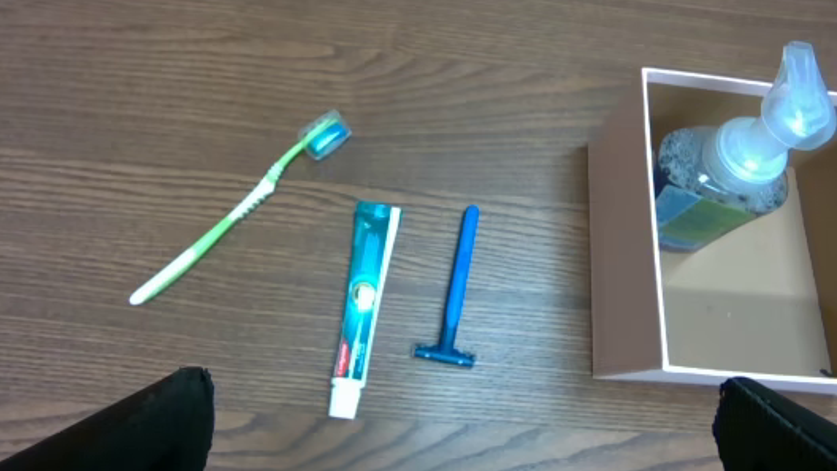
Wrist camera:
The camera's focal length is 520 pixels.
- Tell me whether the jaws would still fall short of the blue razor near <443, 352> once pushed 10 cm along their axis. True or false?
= True
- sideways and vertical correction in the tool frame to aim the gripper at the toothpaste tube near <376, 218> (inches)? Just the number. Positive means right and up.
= -2.6, -3.7
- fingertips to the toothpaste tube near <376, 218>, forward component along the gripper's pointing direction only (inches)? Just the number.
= 10.2
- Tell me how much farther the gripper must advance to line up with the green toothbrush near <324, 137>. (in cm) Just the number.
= 29.6
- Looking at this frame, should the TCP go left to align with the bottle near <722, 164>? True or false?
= False
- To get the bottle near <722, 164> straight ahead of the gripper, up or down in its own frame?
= down
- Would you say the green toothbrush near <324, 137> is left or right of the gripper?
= left
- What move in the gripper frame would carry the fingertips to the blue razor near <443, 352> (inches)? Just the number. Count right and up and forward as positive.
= -0.6, -6.3, 7.6
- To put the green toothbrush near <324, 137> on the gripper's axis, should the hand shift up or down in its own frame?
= down
